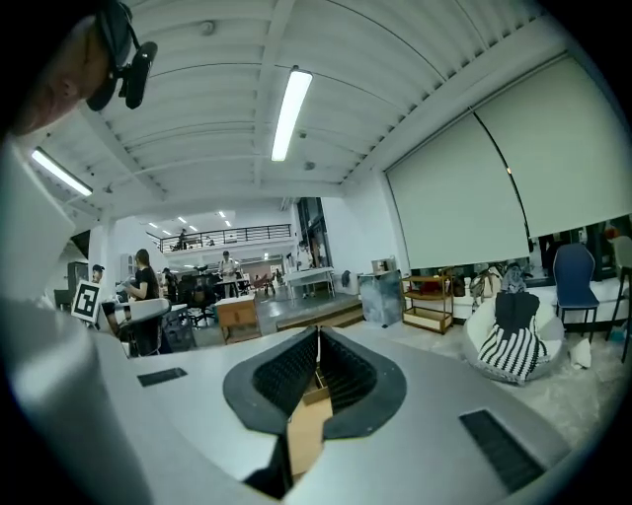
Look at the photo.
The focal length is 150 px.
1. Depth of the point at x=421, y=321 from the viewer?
1.66 m
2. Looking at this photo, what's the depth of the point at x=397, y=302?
2.07 m
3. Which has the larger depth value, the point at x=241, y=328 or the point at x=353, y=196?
the point at x=353, y=196
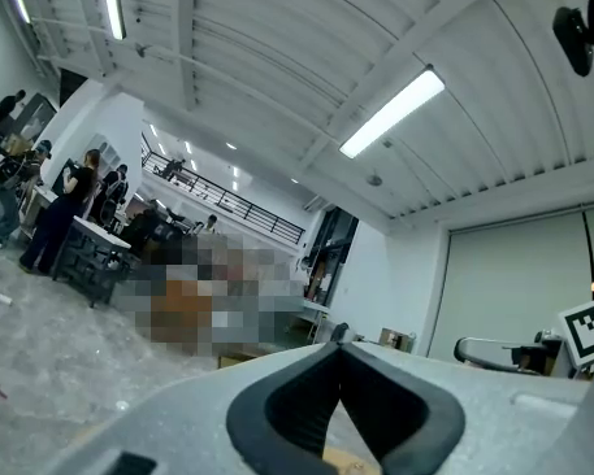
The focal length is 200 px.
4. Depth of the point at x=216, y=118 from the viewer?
2.68 m
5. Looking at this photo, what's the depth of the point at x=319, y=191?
3.08 m
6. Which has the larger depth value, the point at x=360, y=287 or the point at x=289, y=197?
the point at x=289, y=197
